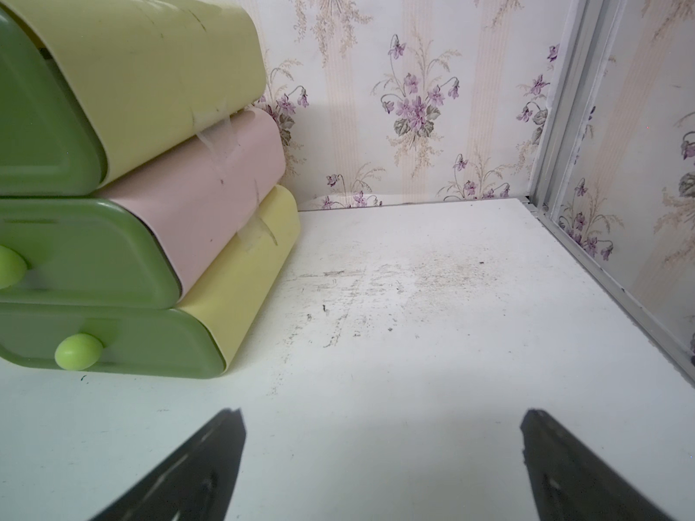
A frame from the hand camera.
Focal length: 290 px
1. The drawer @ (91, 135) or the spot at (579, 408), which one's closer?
Looks like the drawer @ (91, 135).
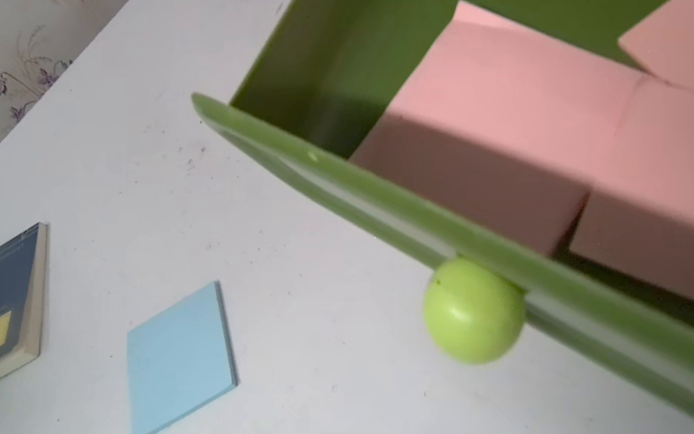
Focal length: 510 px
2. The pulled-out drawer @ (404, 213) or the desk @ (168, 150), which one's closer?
Looks like the pulled-out drawer.
